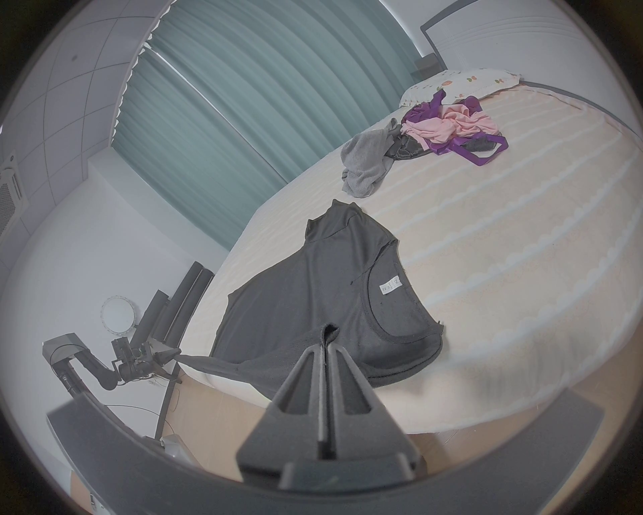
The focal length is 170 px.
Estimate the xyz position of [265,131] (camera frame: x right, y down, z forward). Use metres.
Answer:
(-0.537, -1.226, 1.419)

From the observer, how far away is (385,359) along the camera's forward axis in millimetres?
179

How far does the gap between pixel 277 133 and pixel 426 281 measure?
1.817 metres

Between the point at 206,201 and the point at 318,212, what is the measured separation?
227.0 centimetres

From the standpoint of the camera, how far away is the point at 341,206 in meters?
0.481

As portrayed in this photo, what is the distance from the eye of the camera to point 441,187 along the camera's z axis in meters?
0.287

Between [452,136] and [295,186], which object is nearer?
[452,136]

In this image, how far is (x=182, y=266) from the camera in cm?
201.4

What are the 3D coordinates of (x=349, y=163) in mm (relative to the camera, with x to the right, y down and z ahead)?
(81, -266, 450)

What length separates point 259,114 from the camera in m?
1.296

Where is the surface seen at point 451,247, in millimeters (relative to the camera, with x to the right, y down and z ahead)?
(188, -15, 213)

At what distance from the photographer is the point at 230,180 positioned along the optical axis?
72.45 inches

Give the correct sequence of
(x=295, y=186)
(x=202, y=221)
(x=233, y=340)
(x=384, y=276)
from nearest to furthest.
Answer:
(x=384, y=276), (x=233, y=340), (x=295, y=186), (x=202, y=221)

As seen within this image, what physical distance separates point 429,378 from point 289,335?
23.9 centimetres

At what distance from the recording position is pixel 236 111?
1266 mm

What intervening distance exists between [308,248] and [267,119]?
1.618 meters

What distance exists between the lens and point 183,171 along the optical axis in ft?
5.717

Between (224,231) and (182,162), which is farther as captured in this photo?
(224,231)

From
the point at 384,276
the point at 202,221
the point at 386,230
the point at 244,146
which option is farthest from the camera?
the point at 202,221

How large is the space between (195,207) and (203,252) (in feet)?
2.237

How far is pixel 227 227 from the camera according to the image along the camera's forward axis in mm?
2419

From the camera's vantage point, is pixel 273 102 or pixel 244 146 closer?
pixel 273 102

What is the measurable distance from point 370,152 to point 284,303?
0.460 metres
